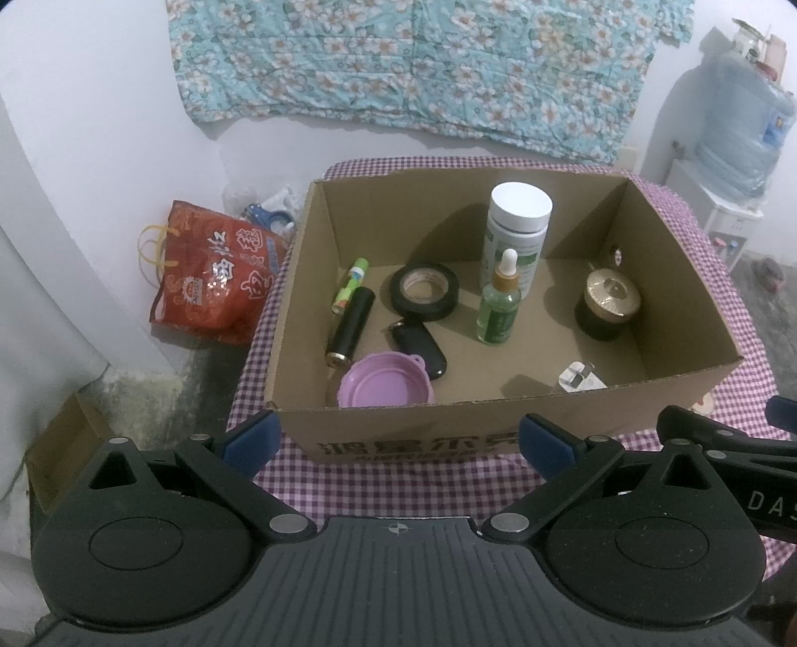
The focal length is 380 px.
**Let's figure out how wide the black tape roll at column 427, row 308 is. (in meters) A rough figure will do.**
approximately 0.06m

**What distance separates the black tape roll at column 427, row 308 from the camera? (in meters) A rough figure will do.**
approximately 0.31m

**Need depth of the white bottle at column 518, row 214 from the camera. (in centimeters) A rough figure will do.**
approximately 25cm

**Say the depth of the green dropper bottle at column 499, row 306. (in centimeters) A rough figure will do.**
approximately 27cm

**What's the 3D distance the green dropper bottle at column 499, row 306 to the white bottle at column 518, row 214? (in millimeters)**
approximately 69mm

